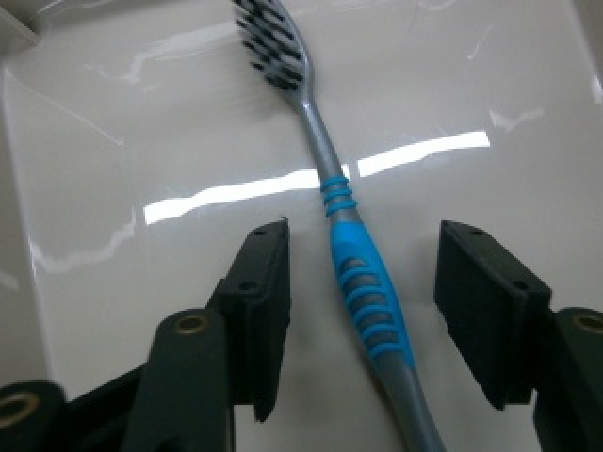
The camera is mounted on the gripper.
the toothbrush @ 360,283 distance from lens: 3.6 inches
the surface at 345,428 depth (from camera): 4.3 inches
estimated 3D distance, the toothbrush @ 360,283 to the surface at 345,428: 1.8 inches
